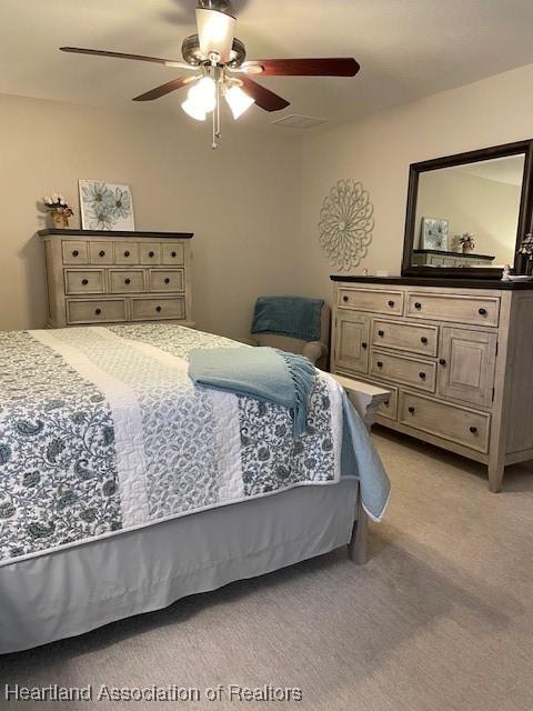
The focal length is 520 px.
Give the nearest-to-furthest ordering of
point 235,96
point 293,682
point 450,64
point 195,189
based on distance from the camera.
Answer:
1. point 293,682
2. point 235,96
3. point 450,64
4. point 195,189

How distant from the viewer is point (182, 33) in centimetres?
275

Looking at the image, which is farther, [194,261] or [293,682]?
[194,261]

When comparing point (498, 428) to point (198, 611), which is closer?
point (198, 611)

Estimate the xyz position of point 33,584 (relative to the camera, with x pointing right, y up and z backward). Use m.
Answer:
(-0.67, -0.66, -1.51)

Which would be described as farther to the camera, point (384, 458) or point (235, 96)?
point (384, 458)

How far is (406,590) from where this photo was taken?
6.57 feet

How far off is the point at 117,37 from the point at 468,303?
7.88 feet

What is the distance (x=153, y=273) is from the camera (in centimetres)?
403

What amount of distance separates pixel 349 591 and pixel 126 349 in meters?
1.38

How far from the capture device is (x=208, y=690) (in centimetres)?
153

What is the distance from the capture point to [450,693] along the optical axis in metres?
1.52

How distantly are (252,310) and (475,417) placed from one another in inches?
103

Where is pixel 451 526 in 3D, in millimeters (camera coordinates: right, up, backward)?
(886, -817, -2504)

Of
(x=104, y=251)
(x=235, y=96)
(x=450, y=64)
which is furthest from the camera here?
(x=104, y=251)

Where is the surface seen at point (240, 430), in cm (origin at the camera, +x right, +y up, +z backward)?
(-9, -25, -176)

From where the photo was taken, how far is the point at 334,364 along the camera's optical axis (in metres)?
4.05

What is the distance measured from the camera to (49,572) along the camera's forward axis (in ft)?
5.02

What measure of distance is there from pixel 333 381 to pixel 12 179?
319 cm

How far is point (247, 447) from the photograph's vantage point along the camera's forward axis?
178cm

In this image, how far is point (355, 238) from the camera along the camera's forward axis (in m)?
4.51

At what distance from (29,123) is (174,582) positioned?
3.56 meters

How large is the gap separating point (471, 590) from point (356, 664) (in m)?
0.64
